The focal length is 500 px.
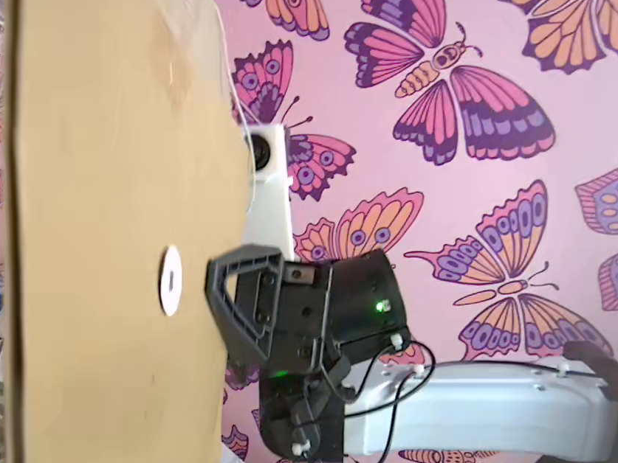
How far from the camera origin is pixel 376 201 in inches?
31.61

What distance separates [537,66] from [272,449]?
0.589 meters

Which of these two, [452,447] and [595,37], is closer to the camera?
[452,447]

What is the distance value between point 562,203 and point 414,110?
0.214m

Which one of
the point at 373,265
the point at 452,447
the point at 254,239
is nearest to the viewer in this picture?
the point at 254,239

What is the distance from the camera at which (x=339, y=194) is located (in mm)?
809

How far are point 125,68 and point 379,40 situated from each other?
2.407 feet

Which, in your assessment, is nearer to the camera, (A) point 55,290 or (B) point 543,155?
(A) point 55,290

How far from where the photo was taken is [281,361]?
0.301 m

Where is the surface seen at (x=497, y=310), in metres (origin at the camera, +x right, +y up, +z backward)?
(0.244, -0.108, -0.795)

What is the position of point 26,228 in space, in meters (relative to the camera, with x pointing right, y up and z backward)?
(-0.035, 0.001, -0.056)

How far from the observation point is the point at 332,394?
0.384 m

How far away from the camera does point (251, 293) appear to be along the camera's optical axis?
286 mm

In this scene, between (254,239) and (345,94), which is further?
(345,94)

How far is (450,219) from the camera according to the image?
2.601 feet

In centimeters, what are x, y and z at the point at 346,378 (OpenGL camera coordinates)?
(2.6, -10.4, -39.0)

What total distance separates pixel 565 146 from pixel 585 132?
23 mm

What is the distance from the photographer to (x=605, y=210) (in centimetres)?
77.0

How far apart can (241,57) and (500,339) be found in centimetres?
53.5

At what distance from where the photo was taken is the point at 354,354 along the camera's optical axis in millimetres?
384

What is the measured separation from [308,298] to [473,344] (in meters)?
0.551

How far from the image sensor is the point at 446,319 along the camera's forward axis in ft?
2.640

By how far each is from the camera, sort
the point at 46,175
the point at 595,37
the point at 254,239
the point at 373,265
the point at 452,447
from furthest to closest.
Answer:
the point at 595,37
the point at 452,447
the point at 373,265
the point at 254,239
the point at 46,175
